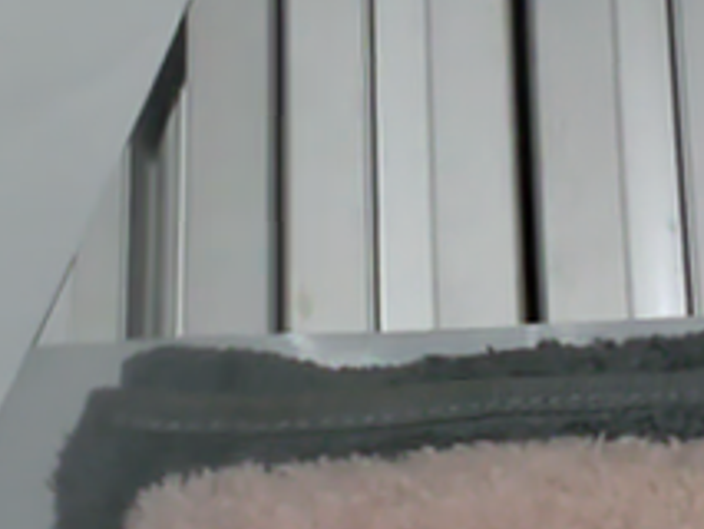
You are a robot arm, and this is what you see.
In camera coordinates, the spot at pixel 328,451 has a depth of 21.5 cm.
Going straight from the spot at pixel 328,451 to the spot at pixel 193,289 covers 7.1 cm.
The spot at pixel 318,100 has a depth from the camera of 28.8 cm.
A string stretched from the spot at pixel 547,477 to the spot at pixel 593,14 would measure 11.3 cm.
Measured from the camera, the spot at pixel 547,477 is 20.8 cm away.
